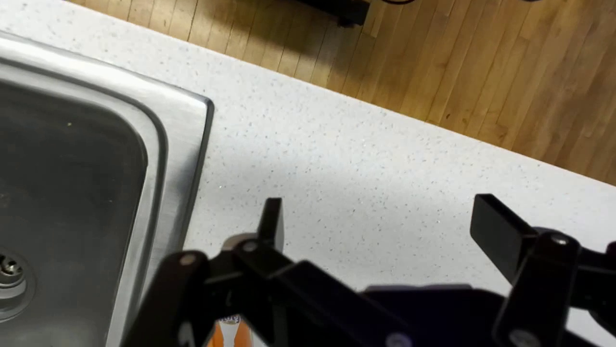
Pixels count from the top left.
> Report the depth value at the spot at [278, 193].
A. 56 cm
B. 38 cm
B
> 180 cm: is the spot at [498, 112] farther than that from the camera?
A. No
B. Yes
A
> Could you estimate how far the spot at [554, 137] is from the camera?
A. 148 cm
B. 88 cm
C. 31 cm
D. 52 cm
A
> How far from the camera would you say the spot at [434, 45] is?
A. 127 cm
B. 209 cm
A
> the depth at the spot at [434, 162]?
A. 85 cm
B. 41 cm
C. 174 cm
B
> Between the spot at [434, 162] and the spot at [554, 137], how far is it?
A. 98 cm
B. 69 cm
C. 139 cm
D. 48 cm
C
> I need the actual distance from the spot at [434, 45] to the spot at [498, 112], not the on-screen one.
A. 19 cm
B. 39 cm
B
